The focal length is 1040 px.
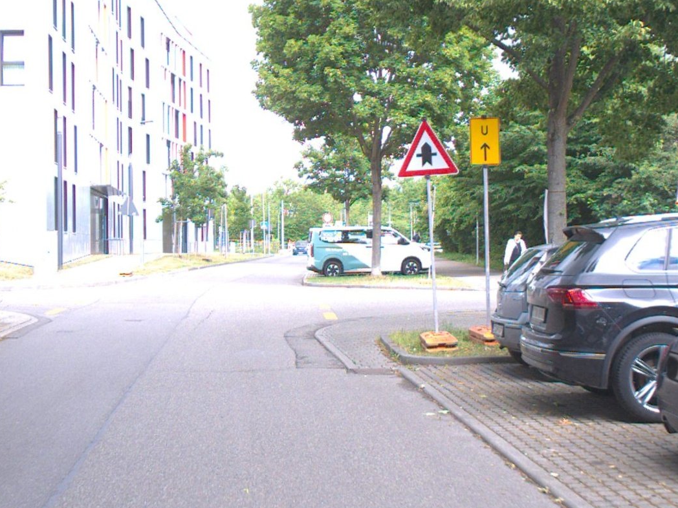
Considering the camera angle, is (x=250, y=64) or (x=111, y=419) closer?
(x=111, y=419)

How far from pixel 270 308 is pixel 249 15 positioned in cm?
1440

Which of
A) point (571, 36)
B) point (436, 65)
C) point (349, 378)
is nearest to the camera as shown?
point (349, 378)

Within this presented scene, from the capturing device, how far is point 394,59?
3298 cm

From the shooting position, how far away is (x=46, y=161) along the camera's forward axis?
138 ft

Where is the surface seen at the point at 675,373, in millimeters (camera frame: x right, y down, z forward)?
(2241, 762, 7195)

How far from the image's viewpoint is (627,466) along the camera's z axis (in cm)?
716

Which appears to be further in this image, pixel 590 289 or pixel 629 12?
pixel 629 12

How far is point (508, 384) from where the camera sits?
36.5 feet

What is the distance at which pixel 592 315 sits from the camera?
884 cm

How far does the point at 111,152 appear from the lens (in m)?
65.1

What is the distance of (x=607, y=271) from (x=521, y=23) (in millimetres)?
5414

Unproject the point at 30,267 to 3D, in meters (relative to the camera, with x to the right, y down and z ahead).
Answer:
(-12.64, 0.53, 42.08)

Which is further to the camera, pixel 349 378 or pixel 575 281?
pixel 349 378

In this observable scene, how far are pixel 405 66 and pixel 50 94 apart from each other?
17360 mm

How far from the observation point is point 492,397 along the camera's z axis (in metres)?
10.5

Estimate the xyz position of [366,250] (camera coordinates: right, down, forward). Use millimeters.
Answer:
(1060, -150, 41483)

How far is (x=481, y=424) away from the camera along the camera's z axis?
8.80 meters

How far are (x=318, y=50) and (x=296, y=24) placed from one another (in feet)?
5.09

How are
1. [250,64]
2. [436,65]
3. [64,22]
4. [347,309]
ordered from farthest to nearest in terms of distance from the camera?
[64,22] → [250,64] → [436,65] → [347,309]

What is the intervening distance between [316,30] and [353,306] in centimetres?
1461

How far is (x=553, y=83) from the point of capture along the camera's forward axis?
14.8m

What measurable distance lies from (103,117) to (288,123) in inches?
1098
